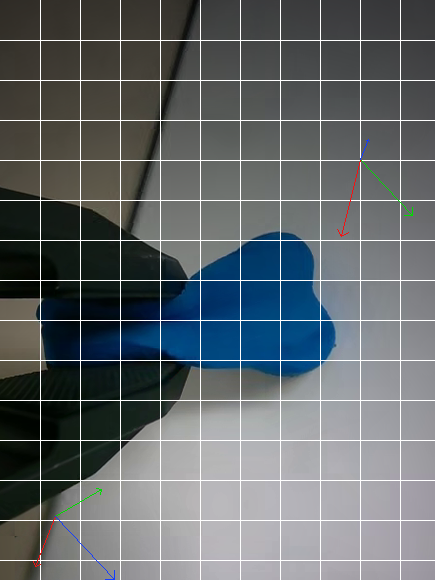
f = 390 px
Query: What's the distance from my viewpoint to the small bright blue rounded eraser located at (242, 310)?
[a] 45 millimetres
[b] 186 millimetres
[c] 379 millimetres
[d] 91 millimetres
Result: d
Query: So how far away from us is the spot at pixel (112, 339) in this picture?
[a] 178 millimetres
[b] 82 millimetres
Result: b
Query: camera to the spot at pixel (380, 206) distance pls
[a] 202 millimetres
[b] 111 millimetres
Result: b
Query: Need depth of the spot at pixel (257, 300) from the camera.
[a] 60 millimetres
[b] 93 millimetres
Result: b
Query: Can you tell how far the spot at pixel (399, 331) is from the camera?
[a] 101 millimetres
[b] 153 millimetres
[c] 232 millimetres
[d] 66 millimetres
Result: a
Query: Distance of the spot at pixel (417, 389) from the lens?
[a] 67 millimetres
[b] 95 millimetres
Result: b
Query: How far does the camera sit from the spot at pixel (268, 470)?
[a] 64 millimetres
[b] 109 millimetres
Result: b
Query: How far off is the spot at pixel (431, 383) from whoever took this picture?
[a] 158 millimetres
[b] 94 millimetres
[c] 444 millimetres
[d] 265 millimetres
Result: b
